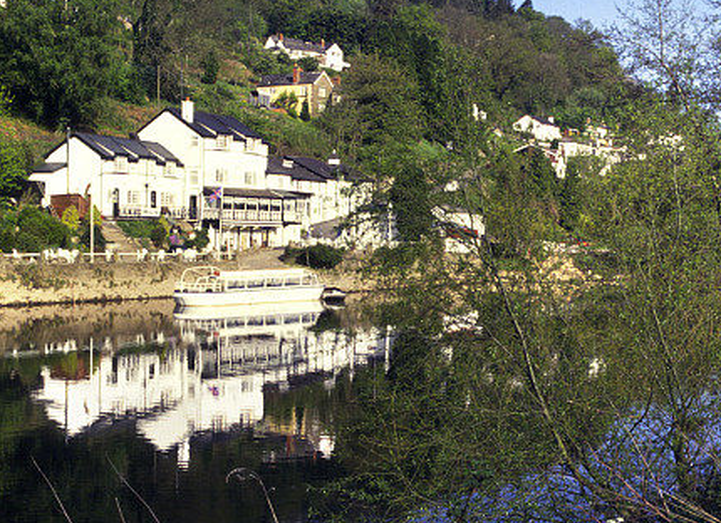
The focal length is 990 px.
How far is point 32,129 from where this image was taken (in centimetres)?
6908

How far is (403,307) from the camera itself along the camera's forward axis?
15.0 meters

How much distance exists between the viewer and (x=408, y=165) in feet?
48.5

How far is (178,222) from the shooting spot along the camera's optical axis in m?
69.8

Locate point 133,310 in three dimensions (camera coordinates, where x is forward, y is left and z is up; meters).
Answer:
(52.11, 11.71, -2.60)

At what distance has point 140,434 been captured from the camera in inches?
969

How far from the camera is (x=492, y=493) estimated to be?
11430mm

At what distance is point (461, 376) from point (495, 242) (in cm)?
191

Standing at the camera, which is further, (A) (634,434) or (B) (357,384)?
(B) (357,384)

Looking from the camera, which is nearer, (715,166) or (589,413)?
(589,413)

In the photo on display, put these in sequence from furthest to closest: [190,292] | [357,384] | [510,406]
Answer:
[190,292]
[357,384]
[510,406]

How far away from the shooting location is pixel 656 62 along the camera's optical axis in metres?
15.6

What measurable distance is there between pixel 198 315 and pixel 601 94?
119ft

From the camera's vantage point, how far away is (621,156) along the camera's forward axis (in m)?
14.5

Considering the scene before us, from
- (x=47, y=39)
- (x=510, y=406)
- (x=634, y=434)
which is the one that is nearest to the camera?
(x=634, y=434)

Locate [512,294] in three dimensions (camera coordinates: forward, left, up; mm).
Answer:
(12900, -1997, -430)

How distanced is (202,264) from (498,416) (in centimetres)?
5024

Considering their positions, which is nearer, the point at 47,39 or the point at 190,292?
the point at 190,292

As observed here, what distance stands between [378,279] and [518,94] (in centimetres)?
5355

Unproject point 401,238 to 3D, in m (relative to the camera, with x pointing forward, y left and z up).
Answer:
(15.27, -0.64, 0.34)

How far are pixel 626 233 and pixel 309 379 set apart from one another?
2204cm

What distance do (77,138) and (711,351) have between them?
5701 centimetres

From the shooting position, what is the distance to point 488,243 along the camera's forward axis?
12.7 m
